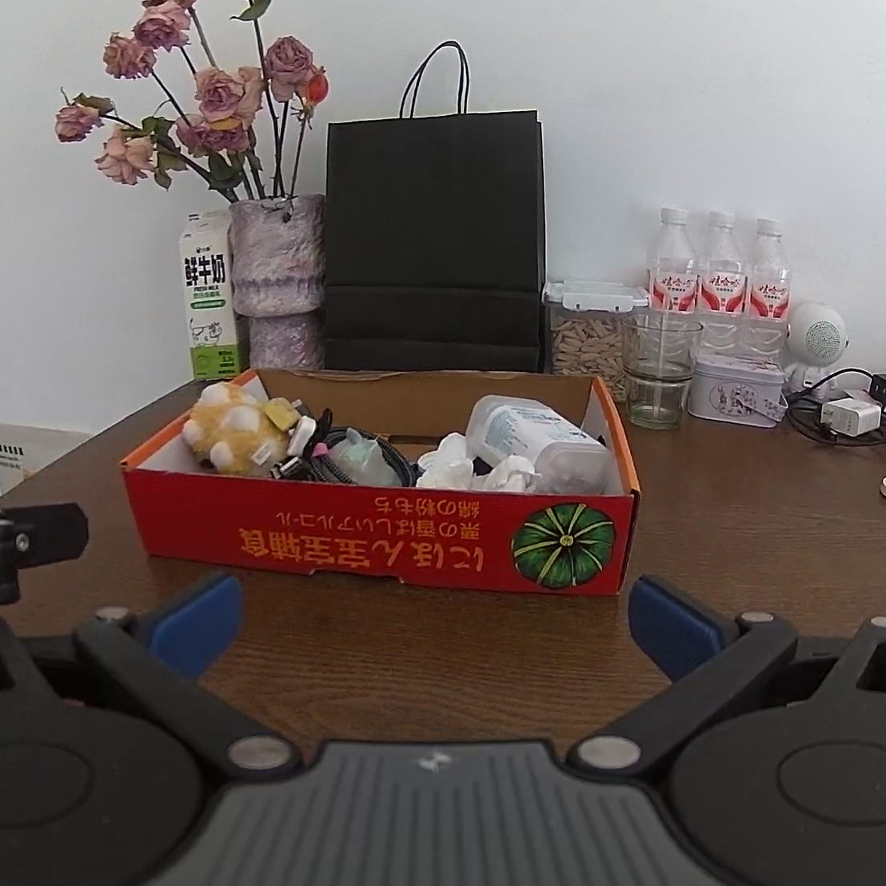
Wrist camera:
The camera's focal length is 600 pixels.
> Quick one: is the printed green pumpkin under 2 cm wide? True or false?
false
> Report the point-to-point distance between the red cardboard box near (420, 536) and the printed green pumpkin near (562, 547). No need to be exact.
They're about 8 cm apart.
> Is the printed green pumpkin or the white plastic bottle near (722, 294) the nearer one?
The printed green pumpkin, by the look of it.
